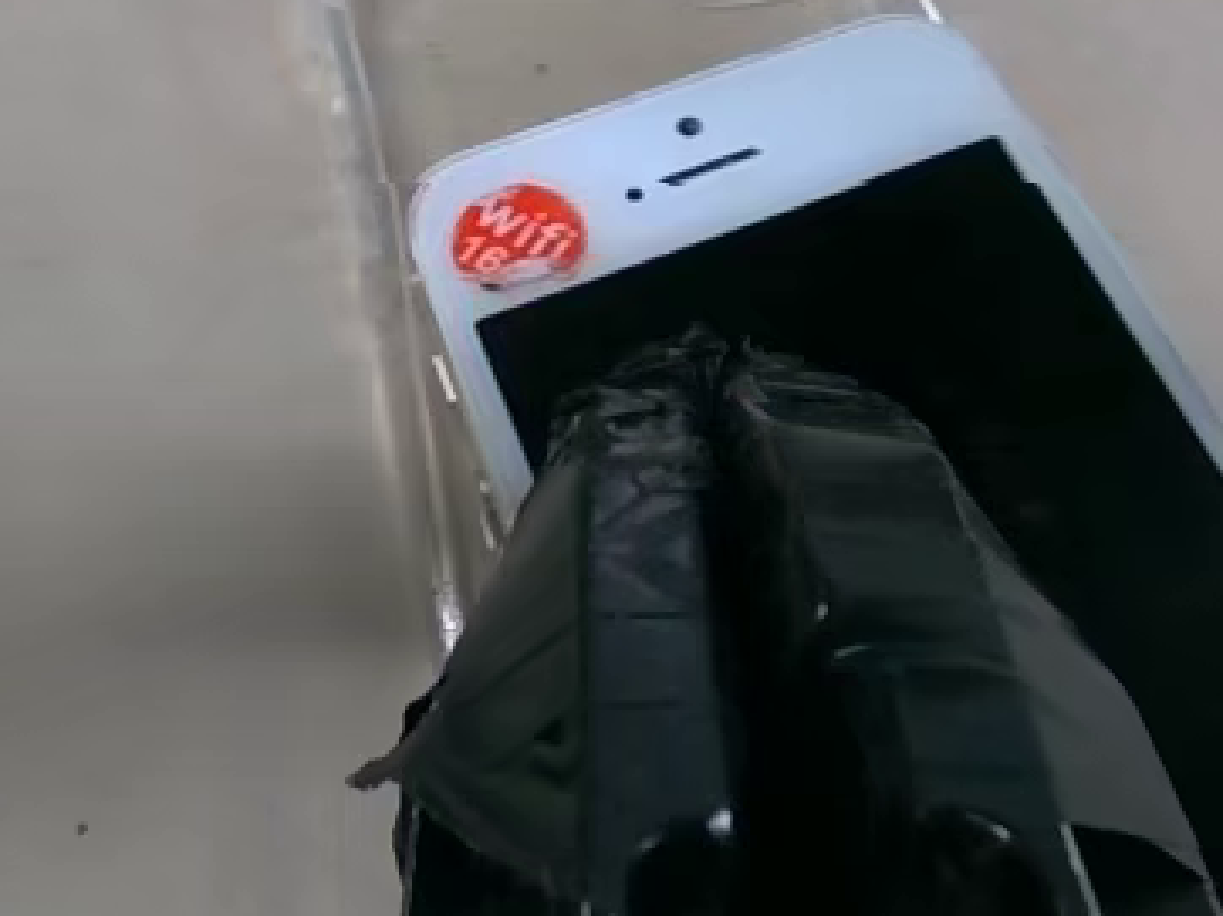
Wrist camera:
Prompt: Would shoving the phone located at <839, 197> rightward bring it closer to the middle of the picture?
Response: no

Prompt: Should a rope on the phone located at <839, 197> be pulled leftwards to centre it in the frame?
Response: yes

